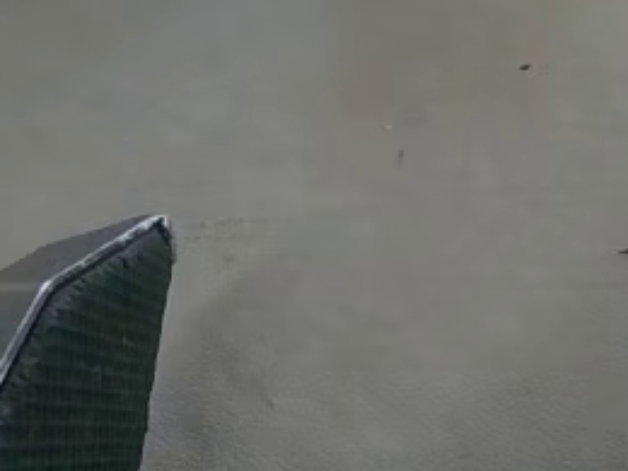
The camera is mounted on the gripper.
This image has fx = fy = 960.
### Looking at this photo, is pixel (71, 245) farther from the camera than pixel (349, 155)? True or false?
False

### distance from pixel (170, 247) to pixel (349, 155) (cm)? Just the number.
4.8

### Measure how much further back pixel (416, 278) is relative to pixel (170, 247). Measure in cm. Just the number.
2.4

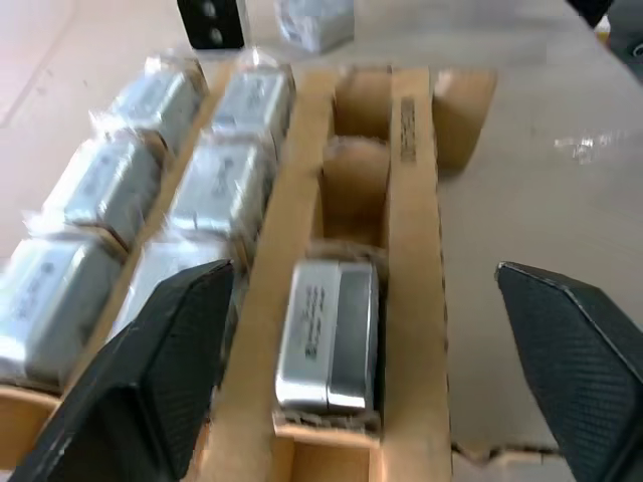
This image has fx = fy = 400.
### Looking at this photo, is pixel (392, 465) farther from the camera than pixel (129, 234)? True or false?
False

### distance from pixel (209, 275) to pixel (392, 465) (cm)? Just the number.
6.1

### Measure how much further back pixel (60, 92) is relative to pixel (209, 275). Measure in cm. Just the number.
15.3

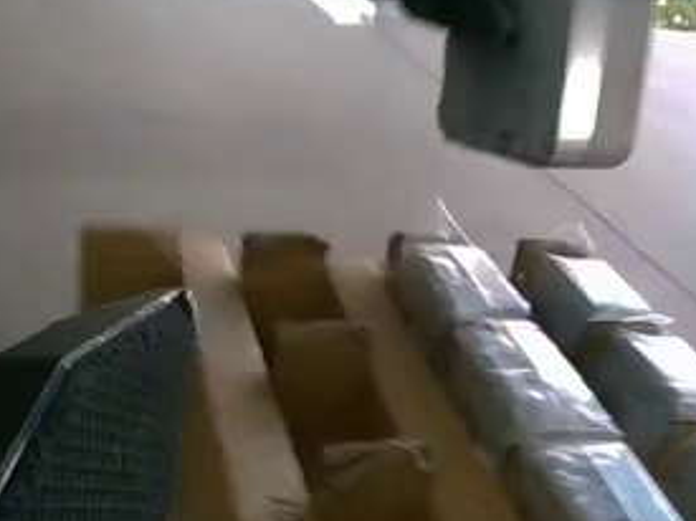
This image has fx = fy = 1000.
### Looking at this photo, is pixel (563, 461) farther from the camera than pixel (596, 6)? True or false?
True

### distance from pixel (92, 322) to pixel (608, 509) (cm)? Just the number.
14.6

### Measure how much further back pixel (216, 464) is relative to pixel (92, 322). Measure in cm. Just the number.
13.7

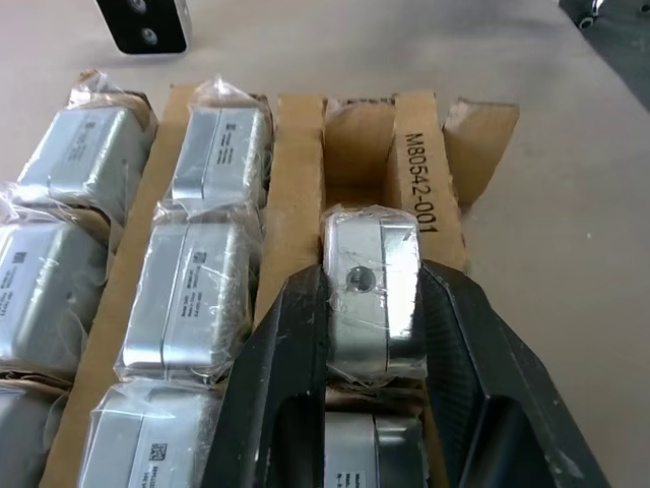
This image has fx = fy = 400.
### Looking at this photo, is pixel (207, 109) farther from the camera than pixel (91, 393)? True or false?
True

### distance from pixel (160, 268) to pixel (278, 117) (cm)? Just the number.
7.2

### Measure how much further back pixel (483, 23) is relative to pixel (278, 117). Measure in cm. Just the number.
9.4

